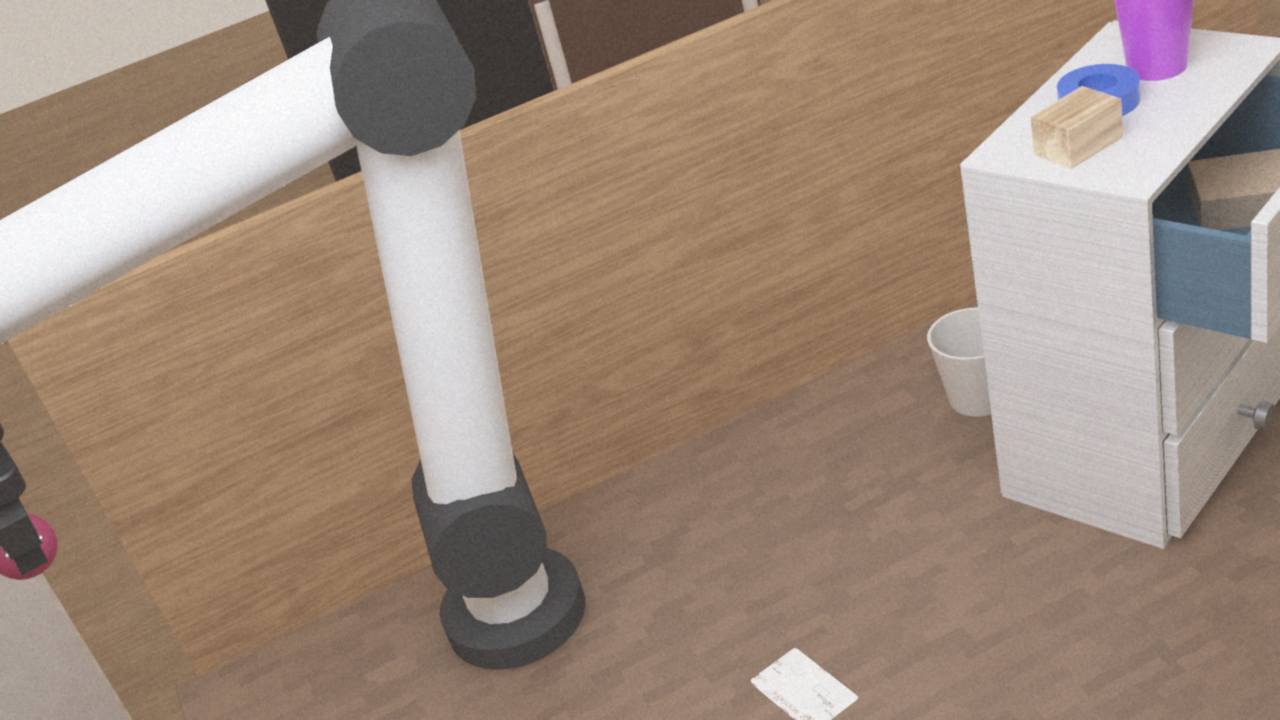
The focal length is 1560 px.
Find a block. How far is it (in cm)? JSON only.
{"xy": [1077, 127], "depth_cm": 123.9}
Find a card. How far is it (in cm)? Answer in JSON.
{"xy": [803, 688], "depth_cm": 136.5}
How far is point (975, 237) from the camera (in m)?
1.33
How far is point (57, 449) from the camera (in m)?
3.54
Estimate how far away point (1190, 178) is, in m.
1.37
